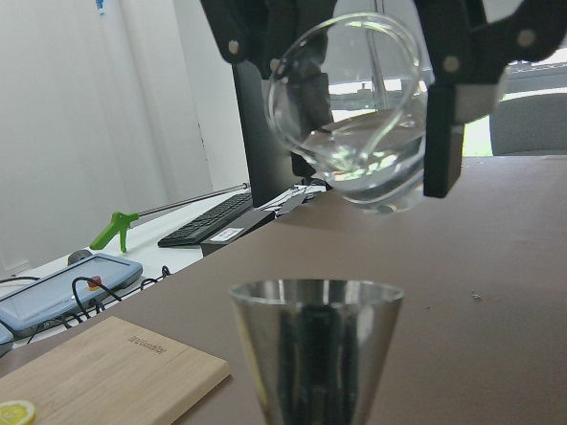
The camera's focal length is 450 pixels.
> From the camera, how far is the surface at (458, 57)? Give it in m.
0.127 m
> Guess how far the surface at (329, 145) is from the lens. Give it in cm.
15.0 cm
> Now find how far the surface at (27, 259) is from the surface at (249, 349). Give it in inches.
106.5 in
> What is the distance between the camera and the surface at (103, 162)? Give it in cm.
272.8 cm
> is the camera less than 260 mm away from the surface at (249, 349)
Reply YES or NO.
YES
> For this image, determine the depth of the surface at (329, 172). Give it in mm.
154 mm
